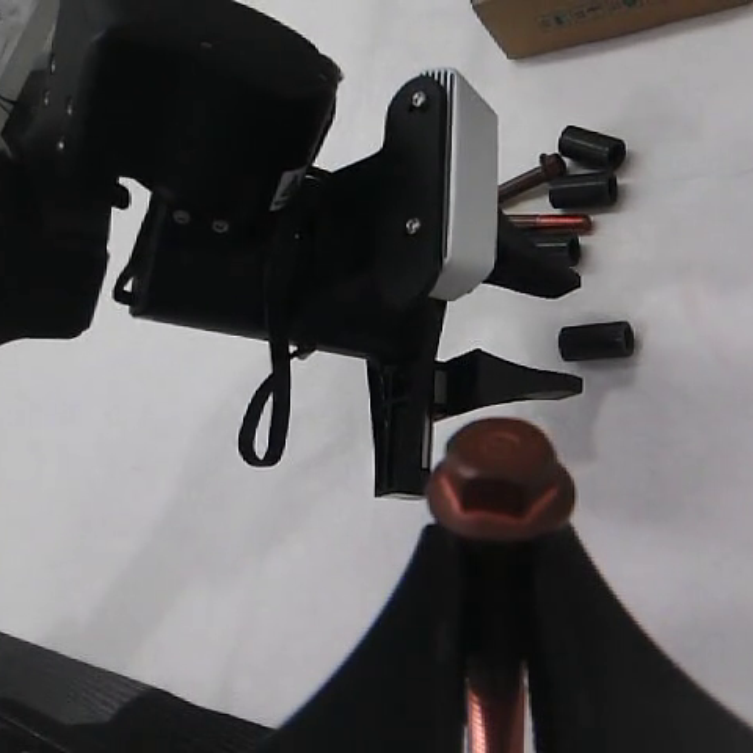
Input: Do you know how wide the bolt at (501, 487) is? No need to be exact. Say it as you would aloud.
Output: Two centimetres.
Input: From this vantage point, how far off is the bolt at (501, 487)? No need to be exact. Say it as you would aloud.
Output: Nine centimetres.
